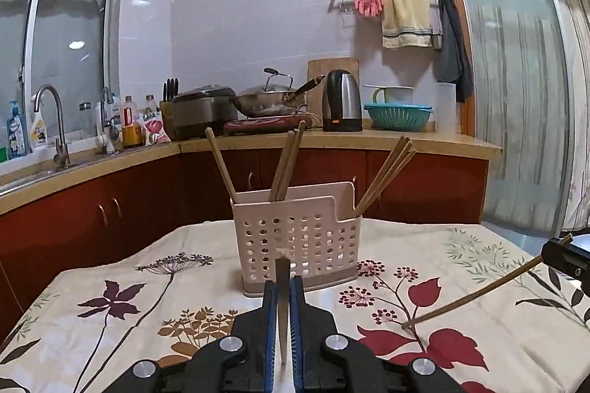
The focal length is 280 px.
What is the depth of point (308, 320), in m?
0.089
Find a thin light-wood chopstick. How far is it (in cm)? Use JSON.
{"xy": [288, 136], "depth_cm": 30.2}
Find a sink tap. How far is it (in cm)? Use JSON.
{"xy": [62, 151], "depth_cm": 91.4}
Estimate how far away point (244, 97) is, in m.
1.065
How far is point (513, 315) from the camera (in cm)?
28.4
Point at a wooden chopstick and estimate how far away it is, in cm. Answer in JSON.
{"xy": [233, 192], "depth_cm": 35.4}
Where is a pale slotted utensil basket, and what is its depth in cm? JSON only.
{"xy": [314, 227], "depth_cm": 38.2}
